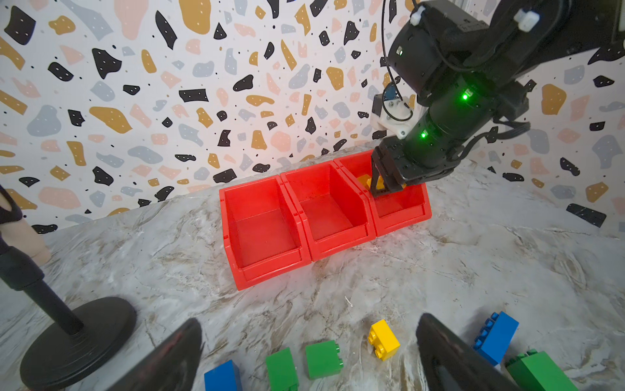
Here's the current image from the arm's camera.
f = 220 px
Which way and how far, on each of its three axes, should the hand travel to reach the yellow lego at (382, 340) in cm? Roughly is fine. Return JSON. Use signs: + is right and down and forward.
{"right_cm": 9, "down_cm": 17, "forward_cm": 11}
